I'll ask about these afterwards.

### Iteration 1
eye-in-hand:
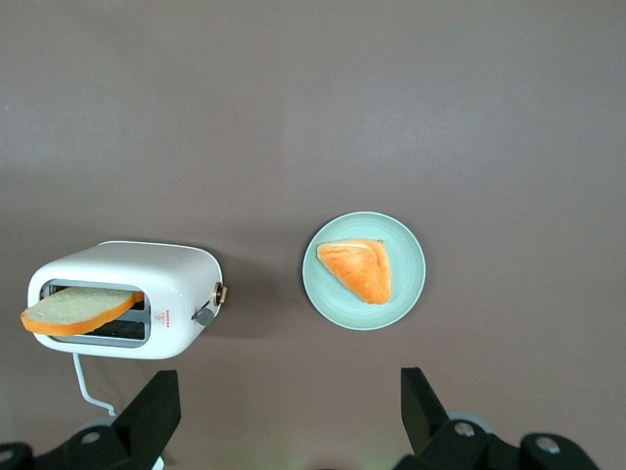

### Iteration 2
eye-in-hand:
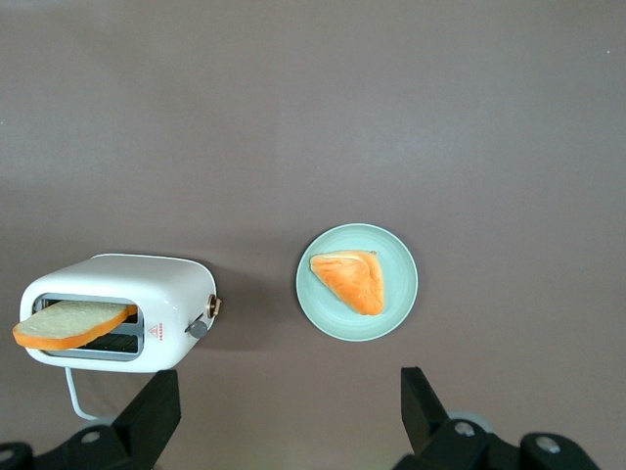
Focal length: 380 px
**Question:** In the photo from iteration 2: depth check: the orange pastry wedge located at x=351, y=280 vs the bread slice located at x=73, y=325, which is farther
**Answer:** The orange pastry wedge

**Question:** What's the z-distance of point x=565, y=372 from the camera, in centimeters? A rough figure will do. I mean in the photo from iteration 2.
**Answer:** 65 cm


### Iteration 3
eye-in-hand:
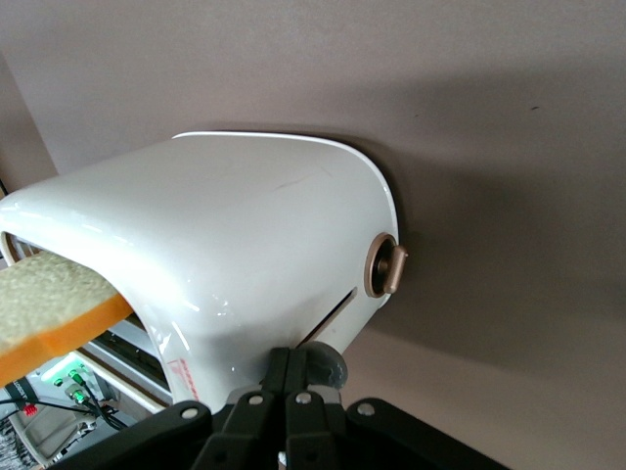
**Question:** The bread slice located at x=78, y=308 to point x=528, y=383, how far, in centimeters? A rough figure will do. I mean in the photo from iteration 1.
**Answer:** 71 cm

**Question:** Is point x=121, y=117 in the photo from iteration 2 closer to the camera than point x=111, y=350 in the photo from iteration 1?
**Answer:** No

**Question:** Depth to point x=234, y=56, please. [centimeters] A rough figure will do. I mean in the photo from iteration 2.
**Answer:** 59 cm

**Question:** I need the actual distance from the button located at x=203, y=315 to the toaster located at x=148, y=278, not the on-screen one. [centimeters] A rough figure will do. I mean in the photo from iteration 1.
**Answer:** 9 cm

